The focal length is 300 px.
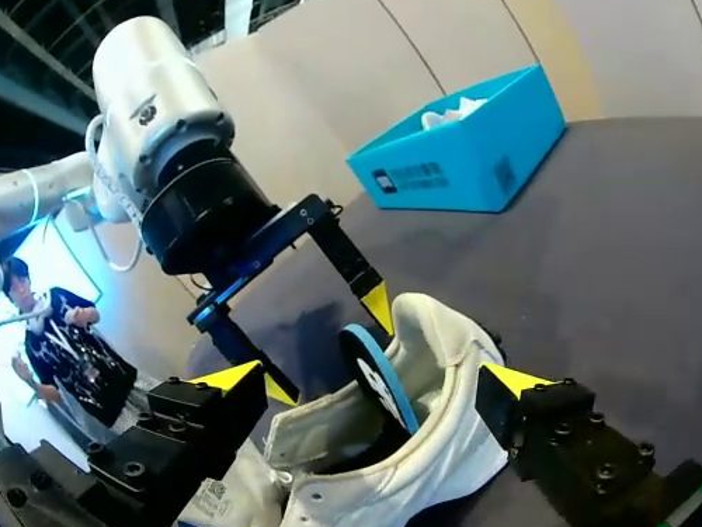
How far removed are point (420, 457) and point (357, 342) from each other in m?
0.065

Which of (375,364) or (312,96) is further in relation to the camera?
(312,96)

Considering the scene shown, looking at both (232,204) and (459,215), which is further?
(459,215)

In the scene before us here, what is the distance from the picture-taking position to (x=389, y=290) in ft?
1.308

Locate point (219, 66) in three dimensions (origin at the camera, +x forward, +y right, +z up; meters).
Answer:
(1.321, -0.790, 1.134)

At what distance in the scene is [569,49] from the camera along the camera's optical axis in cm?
116.9

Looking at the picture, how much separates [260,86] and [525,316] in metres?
1.803

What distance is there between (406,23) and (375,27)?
21.7 cm

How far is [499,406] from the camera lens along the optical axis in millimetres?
75

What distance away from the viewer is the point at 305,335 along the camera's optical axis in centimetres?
44.3

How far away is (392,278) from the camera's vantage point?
0.414 m

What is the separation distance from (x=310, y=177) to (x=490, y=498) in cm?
171.3

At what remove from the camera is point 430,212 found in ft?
1.657

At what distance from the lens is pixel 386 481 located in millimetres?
104

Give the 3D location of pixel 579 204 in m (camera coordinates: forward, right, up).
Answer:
(0.274, 0.274, 0.071)

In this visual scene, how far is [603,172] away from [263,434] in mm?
560

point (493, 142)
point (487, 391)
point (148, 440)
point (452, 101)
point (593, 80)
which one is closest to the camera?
point (148, 440)

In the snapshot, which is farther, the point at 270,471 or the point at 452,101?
the point at 452,101

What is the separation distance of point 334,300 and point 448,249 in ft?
0.642

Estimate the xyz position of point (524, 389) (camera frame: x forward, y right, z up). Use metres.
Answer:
(0.066, 0.047, -0.036)

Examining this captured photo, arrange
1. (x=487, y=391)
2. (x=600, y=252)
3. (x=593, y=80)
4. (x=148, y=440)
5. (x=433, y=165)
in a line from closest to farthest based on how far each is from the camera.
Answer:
1. (x=148, y=440)
2. (x=487, y=391)
3. (x=600, y=252)
4. (x=433, y=165)
5. (x=593, y=80)

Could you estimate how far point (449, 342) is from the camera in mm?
133

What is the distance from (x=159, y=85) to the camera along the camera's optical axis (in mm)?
154
